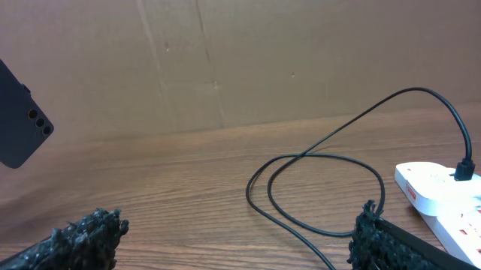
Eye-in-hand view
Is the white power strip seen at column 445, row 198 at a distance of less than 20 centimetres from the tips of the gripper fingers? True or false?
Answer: false
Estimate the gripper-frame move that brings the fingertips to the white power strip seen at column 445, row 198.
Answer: right 21.4 centimetres; down 9.4 centimetres; forward 13.0 centimetres
